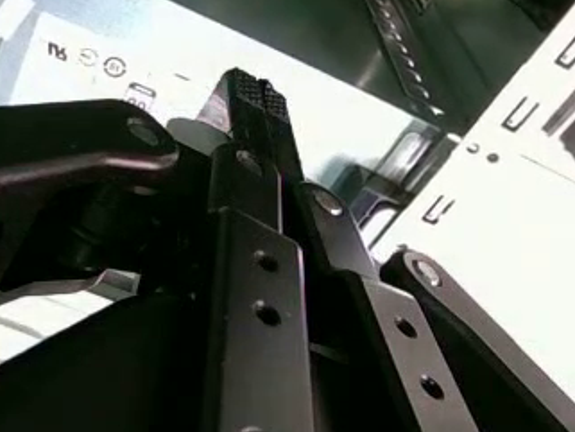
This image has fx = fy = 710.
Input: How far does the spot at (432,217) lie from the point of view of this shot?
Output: 22.3 cm
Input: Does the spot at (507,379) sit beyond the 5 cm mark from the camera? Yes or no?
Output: Yes
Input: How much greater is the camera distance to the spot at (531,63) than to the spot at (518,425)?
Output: 8.9 cm
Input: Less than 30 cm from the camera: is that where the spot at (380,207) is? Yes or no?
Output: Yes
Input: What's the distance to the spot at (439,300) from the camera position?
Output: 11.6 cm
